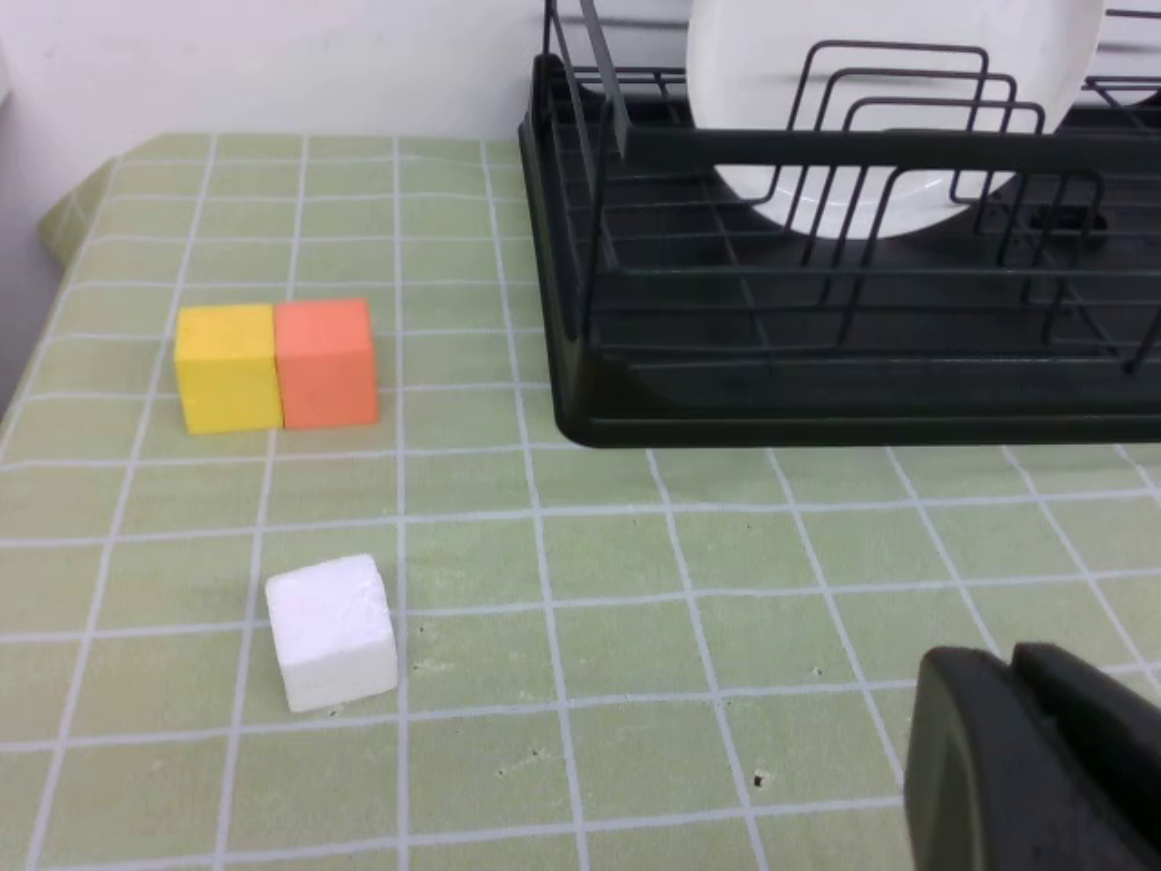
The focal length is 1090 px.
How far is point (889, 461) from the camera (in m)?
0.43
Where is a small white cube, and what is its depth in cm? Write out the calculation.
Pixel: (329, 606)
Opposite edges: (318, 564), (347, 701)
Size in the image = √((347 − 318)² + (701 − 564)²) = 140 px
True size ≈ 4.2 cm
Distance = focal length × true size ÷ size in the image = 1090 × 4.2 ÷ 140 = 32.7 cm
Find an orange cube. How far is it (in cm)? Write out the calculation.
Pixel: (323, 349)
Opposite edges: (321, 302), (329, 425)
Size in the image = √((329 − 321)² + (425 − 302)²) = 123 px
True size ≈ 4.9 cm
Distance = focal length × true size ÷ size in the image = 1090 × 4.9 ÷ 123 = 43.4 cm
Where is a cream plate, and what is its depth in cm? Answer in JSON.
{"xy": [748, 46], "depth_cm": 47.5}
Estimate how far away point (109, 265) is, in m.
0.52
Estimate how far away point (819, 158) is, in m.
0.35
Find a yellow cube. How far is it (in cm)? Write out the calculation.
Pixel: (224, 352)
Opposite edges: (221, 308), (232, 431)
Size in the image = √((232 − 221)² + (431 − 308)²) = 123 px
True size ≈ 4.8 cm
Distance = focal length × true size ÷ size in the image = 1090 × 4.8 ÷ 123 = 42.5 cm
